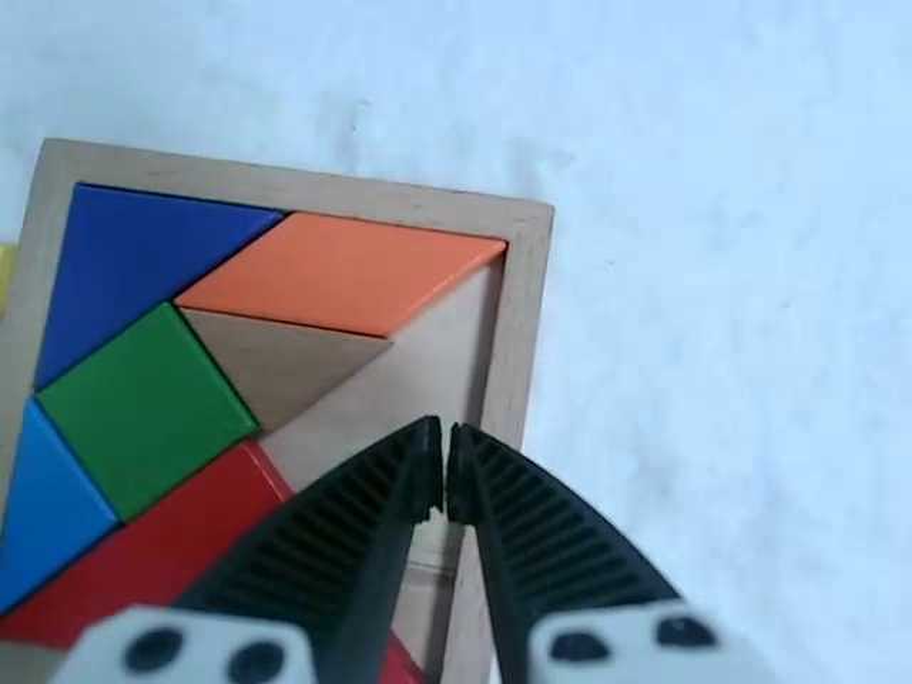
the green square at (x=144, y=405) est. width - 3.7 centimeters
